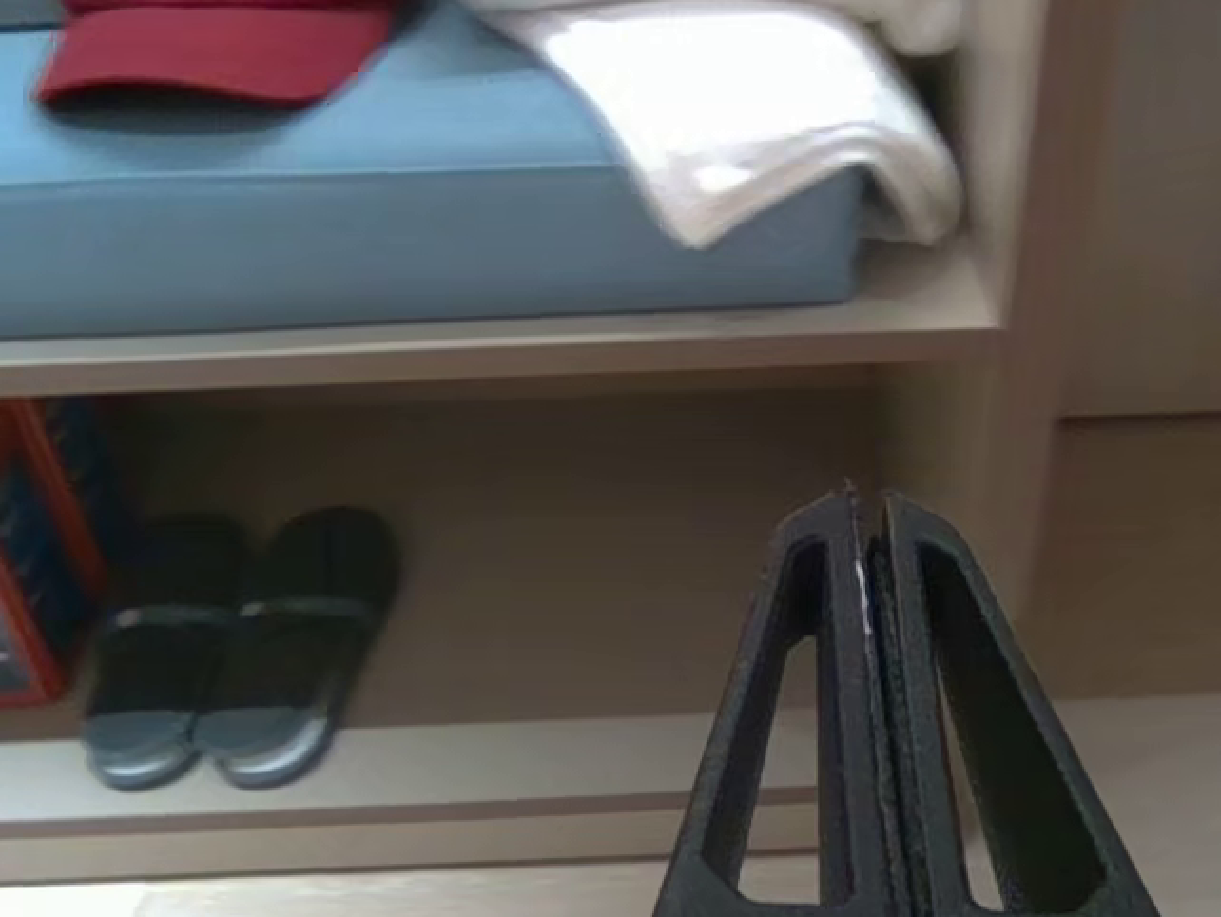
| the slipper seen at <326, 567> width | 0.101 m |
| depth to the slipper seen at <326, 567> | 0.974 m |
